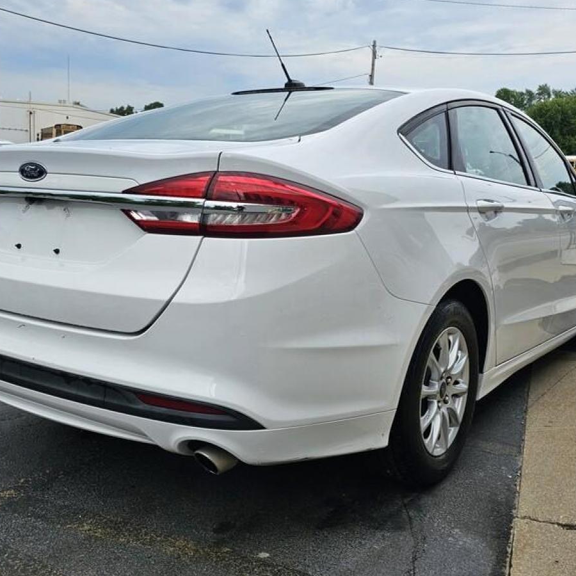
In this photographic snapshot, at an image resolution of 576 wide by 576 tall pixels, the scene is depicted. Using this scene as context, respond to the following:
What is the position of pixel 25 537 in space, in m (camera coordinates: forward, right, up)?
(2.40, -0.89, -0.85)

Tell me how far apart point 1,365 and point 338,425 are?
1.17 meters

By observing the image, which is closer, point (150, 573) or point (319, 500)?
point (150, 573)

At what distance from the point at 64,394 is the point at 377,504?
126 cm

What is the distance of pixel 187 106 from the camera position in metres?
3.43

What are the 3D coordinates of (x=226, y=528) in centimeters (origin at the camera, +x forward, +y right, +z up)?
(252, -22, -85)

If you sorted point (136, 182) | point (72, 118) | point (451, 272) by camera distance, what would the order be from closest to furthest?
point (136, 182)
point (451, 272)
point (72, 118)

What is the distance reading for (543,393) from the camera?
4.14 meters

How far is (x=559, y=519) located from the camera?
105 inches

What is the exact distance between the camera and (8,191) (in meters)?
2.45

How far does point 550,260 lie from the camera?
3.73 metres

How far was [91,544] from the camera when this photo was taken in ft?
7.80

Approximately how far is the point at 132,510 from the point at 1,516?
462 millimetres

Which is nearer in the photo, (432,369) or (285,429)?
(285,429)

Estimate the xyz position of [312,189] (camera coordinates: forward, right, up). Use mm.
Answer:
(2123, 72, 299)

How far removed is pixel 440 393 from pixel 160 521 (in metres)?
1.17

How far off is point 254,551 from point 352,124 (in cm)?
151

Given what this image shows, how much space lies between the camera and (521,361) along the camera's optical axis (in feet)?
11.9

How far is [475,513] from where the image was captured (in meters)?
2.69

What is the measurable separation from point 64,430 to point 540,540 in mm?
2126

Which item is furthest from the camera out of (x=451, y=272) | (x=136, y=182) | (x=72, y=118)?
(x=72, y=118)

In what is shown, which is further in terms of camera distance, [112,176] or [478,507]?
[478,507]

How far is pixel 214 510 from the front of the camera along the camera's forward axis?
2636mm
